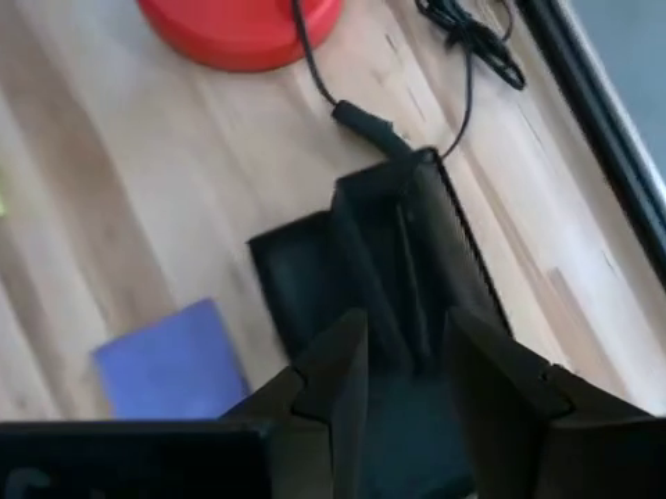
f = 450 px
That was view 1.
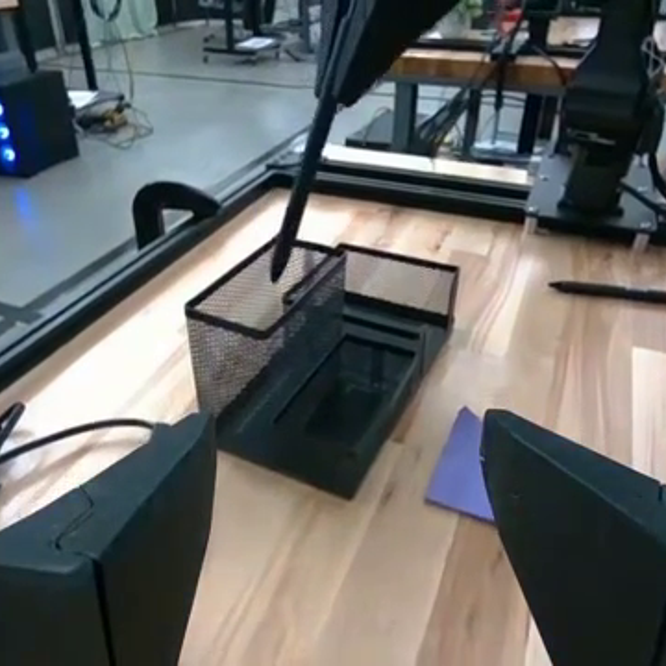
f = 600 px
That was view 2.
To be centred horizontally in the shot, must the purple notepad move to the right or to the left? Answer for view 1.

Right

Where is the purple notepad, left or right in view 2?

Right

